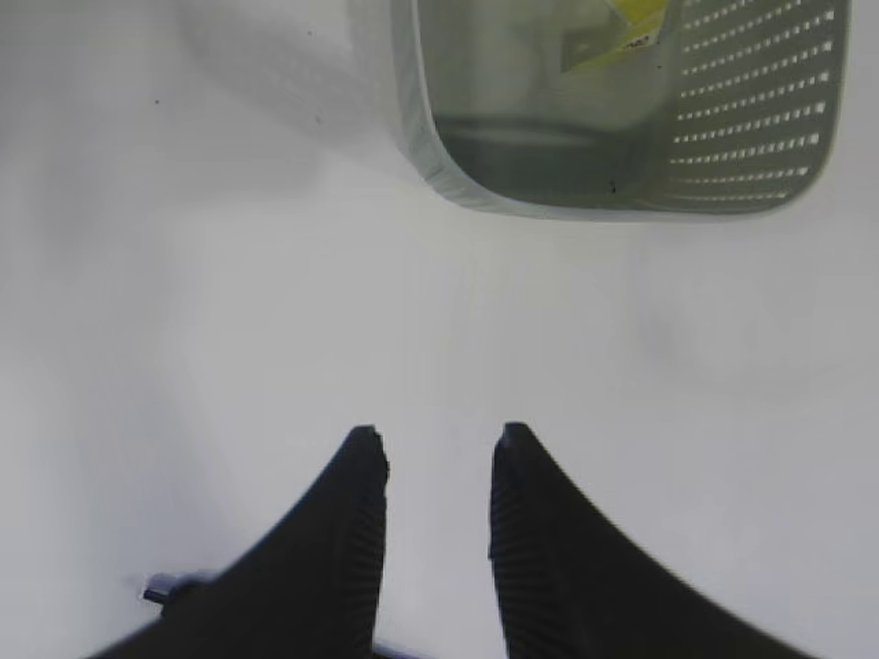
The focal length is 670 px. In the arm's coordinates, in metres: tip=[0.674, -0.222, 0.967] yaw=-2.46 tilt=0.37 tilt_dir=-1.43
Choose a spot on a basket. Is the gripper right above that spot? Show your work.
Basket: at (453, 166)
Spot straight below the gripper: (347, 319)
Offset right in the picture ~ 0.027 m
Offset up in the picture ~ 0.058 m
Picture right, in the arm's axes = (cos(yaw), sin(yaw)) = (cos(-2.46), sin(-2.46)) = (-0.777, -0.630)
Picture up, in the arm's axes = (-sin(yaw), cos(yaw)) = (0.630, -0.777)
Move = offset right * picture right + offset up * picture up = 0.027 * (-0.777, -0.630) + 0.058 * (0.630, -0.777) = (0.016, -0.062) m
New position = tip + move = (0.674, -0.222) + (0.016, -0.062) = (0.690, -0.284) m
Distance to move = sqrt(0.016**2 + (-0.062)**2) = 0.064 m
Lined up (within 0.02 m)? 0.064 >= 0.02, so no
